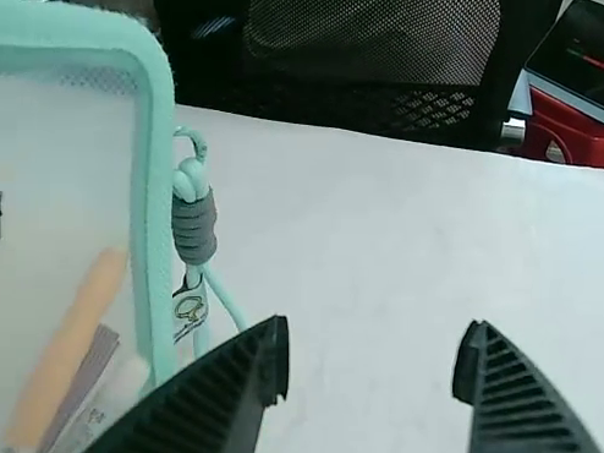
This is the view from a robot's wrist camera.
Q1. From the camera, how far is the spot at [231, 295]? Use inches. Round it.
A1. Somewhere near 13 in.

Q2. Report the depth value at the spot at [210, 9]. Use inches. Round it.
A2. 24 in.

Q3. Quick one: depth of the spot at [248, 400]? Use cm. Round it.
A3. It's about 11 cm away.

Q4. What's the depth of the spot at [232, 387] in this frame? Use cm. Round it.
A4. 11 cm.

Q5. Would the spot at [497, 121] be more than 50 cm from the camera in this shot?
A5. yes

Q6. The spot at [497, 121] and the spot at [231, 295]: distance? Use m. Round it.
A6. Close to 0.44 m.

